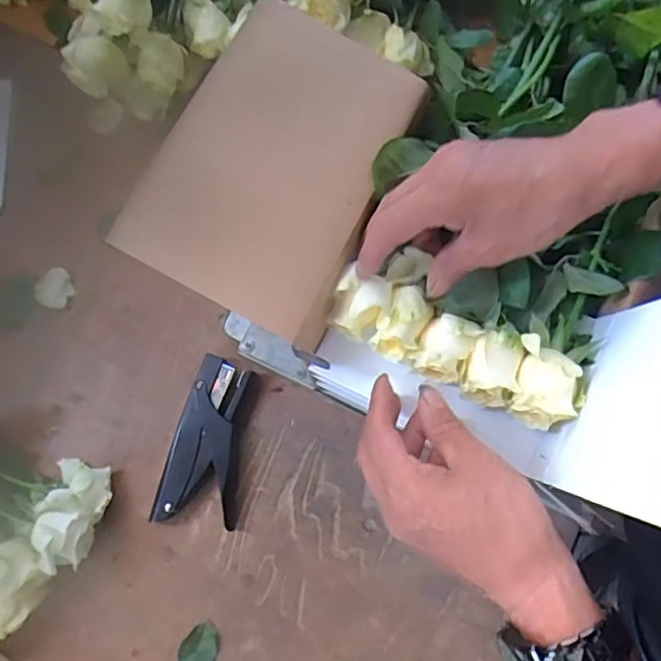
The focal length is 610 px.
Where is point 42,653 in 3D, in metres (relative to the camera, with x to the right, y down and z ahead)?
(-0.251, 0.283, 0.536)

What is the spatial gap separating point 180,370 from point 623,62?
47.4 centimetres

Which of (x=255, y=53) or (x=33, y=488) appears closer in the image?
(x=255, y=53)

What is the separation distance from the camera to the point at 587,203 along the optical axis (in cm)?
34.3

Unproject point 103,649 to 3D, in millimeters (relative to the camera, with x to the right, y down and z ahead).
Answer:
(-198, 278, 535)

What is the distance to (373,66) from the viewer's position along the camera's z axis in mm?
427

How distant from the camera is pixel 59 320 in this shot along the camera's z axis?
59.8cm

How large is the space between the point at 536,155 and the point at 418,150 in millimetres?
102

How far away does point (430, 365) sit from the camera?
0.405 metres

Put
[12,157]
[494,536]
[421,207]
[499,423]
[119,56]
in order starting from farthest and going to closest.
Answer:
[12,157] → [119,56] → [499,423] → [421,207] → [494,536]

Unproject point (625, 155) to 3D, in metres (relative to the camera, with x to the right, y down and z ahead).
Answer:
(0.156, -0.093, 0.325)

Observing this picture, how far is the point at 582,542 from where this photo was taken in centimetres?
33.7

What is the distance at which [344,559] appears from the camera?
538 millimetres

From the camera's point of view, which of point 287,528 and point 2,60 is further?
point 2,60

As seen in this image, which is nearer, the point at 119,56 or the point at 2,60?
the point at 119,56

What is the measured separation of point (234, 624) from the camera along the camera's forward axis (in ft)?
1.746

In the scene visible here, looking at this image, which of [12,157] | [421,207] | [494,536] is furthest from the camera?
[12,157]

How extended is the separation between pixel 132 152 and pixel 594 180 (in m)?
0.462

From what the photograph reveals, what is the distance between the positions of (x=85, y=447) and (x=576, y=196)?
468mm

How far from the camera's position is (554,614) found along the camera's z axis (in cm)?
30.0

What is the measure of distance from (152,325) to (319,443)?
0.648 ft

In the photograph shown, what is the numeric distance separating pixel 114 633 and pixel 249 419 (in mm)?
218

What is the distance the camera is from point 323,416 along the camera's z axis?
1.874 ft
